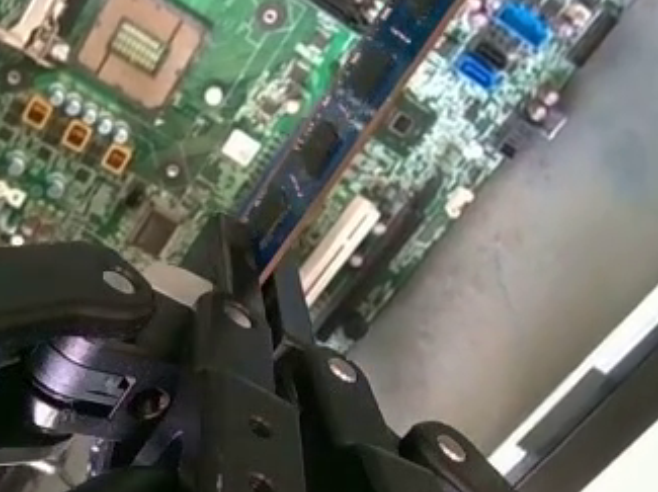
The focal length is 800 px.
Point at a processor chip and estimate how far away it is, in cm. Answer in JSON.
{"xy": [142, 43], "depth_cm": 31.8}
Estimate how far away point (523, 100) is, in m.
0.333
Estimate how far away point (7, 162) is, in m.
0.338
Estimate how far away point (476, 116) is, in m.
0.336
